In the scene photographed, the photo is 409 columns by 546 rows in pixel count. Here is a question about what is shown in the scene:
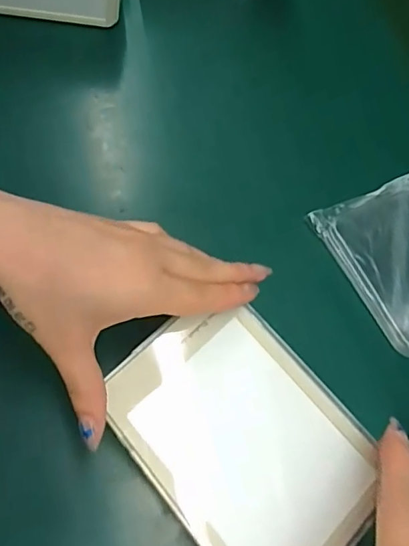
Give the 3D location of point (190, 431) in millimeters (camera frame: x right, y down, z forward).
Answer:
(-11, 85, 299)

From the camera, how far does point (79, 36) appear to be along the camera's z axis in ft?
1.41

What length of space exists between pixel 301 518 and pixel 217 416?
0.06m

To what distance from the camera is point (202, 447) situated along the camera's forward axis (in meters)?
0.30

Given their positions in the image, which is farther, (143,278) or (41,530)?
(41,530)

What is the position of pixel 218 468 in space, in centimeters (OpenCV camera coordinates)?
(0.5, 10.3, 29.8)

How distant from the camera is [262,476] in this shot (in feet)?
0.98

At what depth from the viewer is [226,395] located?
0.31 metres

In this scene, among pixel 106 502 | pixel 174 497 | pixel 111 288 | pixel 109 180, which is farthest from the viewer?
pixel 109 180

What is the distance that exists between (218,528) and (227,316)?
10.7cm

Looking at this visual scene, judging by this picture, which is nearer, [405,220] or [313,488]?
[313,488]

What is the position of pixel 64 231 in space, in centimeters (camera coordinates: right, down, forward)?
(-6.9, -2.1, 23.5)

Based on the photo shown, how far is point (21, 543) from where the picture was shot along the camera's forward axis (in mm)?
308

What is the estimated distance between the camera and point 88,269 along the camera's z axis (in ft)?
0.77

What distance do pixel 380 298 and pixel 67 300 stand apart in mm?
243

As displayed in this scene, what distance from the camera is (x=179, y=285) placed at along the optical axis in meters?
0.27

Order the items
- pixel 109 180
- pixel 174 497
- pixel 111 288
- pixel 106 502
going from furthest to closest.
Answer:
pixel 109 180, pixel 106 502, pixel 174 497, pixel 111 288

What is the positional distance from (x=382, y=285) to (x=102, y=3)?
1.064 feet

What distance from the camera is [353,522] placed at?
29.1cm

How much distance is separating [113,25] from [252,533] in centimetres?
39.5

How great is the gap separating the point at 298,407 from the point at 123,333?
0.11 m

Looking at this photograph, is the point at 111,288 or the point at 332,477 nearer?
the point at 111,288

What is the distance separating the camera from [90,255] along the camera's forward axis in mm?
235
